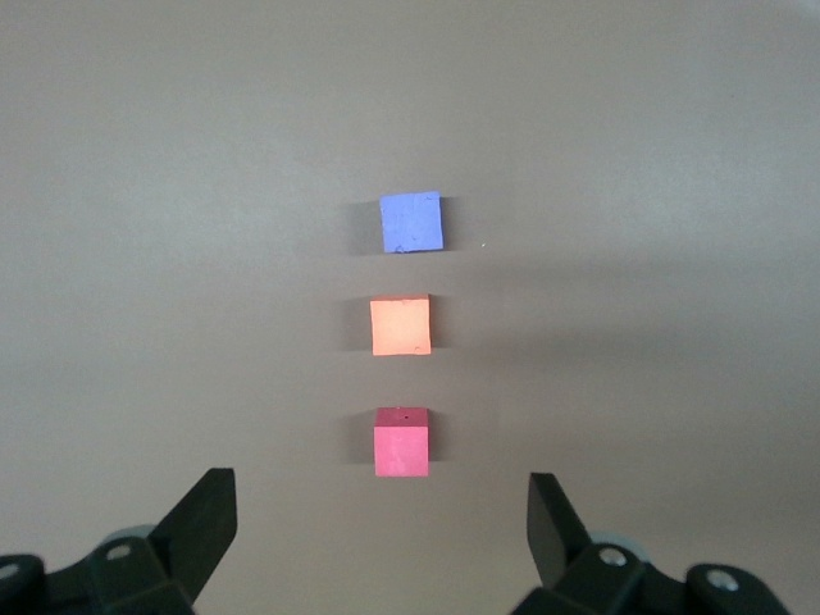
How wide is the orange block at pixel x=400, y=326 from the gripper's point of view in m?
~0.061 metres
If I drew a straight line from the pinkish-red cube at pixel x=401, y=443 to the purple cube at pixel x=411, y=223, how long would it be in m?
~0.243 metres
